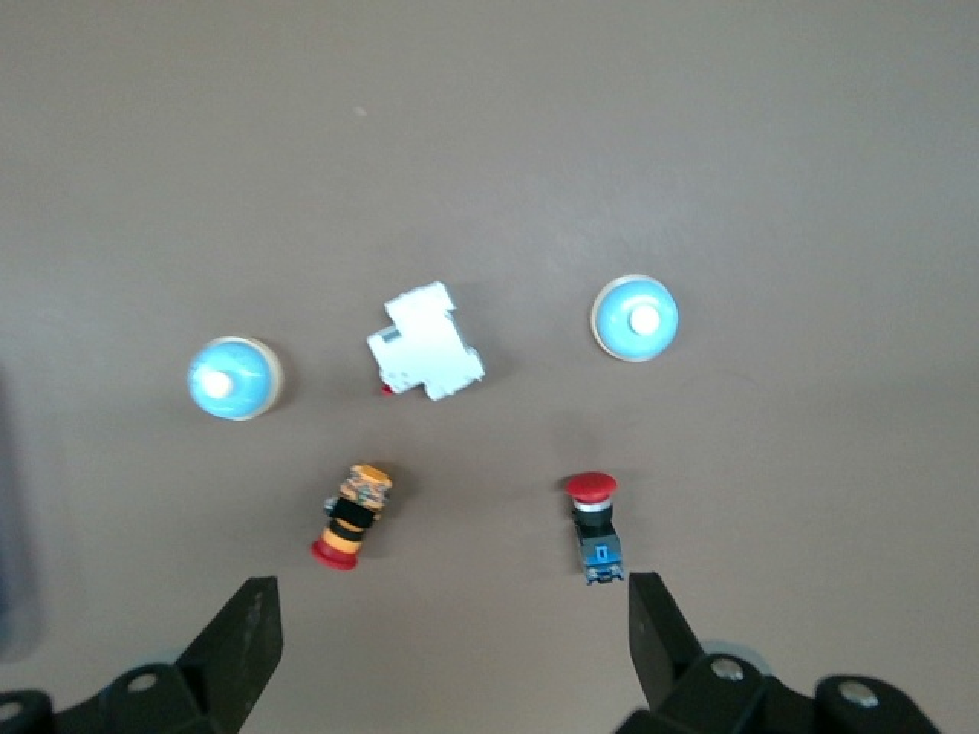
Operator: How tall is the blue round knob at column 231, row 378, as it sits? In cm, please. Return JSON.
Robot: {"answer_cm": 4.1}
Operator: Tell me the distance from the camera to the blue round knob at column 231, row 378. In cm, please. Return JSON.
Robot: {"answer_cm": 42.5}
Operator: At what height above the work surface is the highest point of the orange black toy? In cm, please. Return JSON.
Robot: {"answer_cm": 3.2}
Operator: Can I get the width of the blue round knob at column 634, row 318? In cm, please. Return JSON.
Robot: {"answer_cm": 6.1}
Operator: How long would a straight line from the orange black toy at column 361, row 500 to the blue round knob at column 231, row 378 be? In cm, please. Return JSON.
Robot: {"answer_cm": 13.1}
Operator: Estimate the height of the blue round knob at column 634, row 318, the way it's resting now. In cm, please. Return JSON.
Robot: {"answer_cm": 3.6}
